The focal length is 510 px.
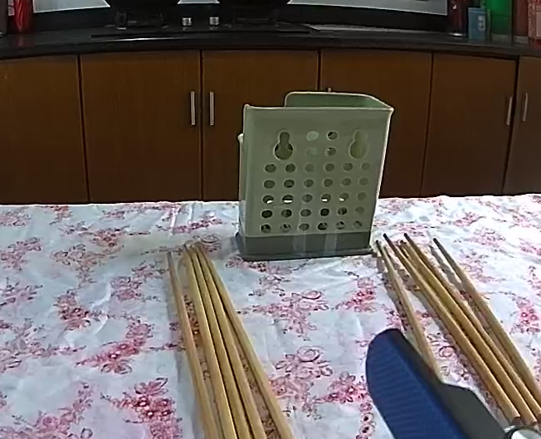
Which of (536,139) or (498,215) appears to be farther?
(536,139)

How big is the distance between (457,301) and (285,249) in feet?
0.540

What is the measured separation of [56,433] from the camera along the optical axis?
252 millimetres

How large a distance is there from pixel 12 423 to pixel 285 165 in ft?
0.964

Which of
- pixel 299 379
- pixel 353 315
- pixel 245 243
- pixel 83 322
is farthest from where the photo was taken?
pixel 245 243

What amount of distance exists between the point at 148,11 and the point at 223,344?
153.2cm

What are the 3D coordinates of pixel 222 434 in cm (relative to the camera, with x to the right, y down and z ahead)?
(-2.2, 12.0, 26.7)

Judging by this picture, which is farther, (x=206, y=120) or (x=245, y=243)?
(x=206, y=120)

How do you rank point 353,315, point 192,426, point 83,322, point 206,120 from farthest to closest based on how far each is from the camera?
point 206,120, point 353,315, point 83,322, point 192,426

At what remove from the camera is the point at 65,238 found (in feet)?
1.567

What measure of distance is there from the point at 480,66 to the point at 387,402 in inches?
71.40

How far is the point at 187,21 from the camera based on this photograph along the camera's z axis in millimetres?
1592

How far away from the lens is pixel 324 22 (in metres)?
2.065

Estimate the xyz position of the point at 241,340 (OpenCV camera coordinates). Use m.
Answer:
(-0.019, 0.084, 0.349)

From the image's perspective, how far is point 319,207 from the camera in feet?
1.517

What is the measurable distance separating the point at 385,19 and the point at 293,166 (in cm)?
192.4

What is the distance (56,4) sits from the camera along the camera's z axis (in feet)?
5.978

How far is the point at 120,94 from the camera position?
148.2 centimetres

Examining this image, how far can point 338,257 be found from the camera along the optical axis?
19.00 inches

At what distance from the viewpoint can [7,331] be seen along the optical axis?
331 mm

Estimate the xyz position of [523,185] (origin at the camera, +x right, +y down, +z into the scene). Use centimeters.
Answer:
(104.3, -12.1, 189.4)

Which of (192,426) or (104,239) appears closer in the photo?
(192,426)

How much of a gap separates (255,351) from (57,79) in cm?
135.7
